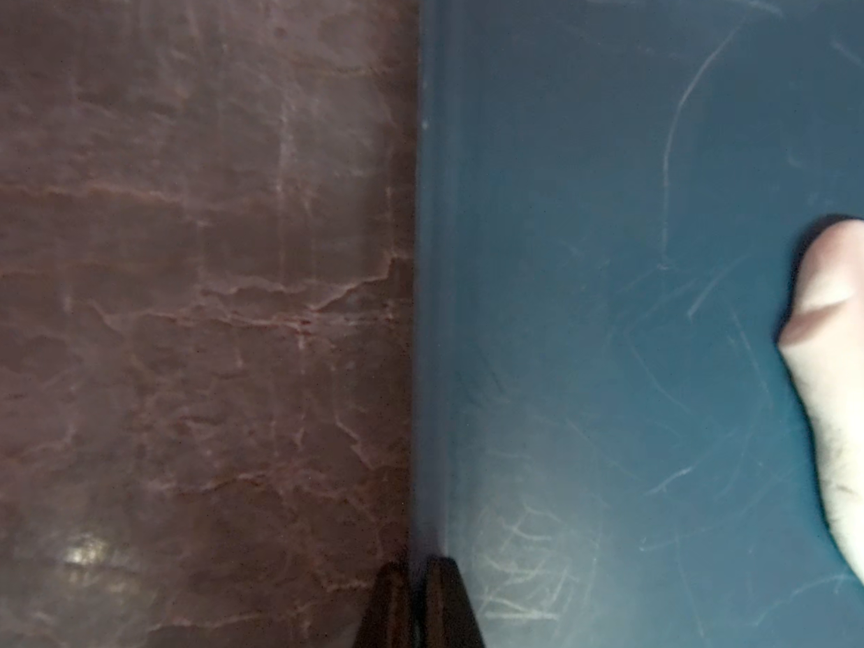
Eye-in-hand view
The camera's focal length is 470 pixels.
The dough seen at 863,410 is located 0.11 metres from the end effector's fingertips.
